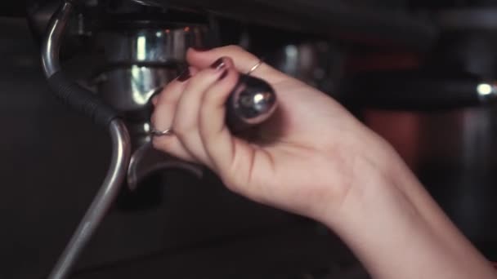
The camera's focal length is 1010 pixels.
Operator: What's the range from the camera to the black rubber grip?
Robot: approximately 80.2 cm
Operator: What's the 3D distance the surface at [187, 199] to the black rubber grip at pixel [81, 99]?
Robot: approximately 37.8 cm
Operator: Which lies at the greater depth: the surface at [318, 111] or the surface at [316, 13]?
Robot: the surface at [316, 13]
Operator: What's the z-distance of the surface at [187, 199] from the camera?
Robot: approximately 116.0 cm
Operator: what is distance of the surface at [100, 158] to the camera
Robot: approximately 105.6 cm
